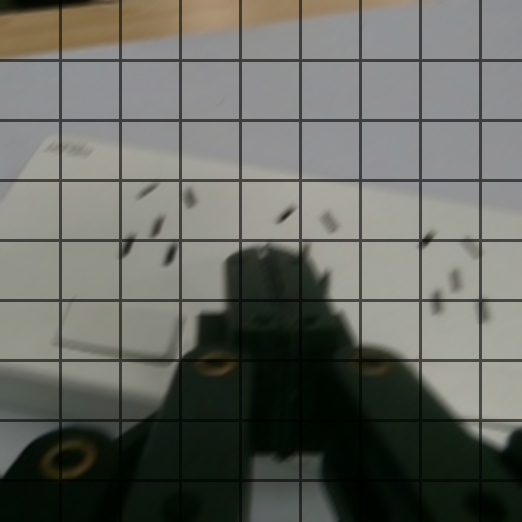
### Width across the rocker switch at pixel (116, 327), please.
approx. 0.5 inches

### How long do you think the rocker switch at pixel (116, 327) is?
approx. 1.2 inches

